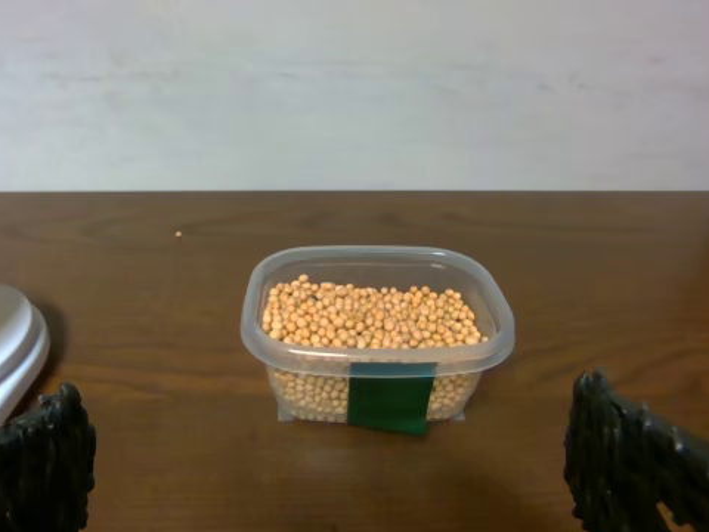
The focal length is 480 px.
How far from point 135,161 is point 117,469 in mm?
422

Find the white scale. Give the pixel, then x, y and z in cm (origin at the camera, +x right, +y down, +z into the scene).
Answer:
(8, 348), at (-22.3, 5.3, 29.1)

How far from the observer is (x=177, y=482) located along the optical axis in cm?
26.0

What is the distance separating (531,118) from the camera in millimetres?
601

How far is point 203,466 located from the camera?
0.270 meters

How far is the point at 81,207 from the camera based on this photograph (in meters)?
0.552

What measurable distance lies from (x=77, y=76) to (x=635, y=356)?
0.617 m

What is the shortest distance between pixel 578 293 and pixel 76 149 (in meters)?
0.580

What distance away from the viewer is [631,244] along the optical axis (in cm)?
53.2

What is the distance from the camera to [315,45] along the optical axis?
533 mm

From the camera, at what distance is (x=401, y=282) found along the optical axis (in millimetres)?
347

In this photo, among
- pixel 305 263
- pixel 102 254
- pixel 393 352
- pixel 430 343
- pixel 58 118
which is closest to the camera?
pixel 393 352

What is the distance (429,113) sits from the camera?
585 millimetres

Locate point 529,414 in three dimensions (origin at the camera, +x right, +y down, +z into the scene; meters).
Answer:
(0.112, 0.095, 0.317)

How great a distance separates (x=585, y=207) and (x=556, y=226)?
78 millimetres

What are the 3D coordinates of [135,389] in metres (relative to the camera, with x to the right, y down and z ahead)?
(-0.150, 0.084, 0.316)

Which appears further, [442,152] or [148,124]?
[442,152]

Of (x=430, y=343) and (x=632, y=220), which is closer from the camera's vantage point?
(x=430, y=343)

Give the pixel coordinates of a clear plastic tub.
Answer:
[378, 334]
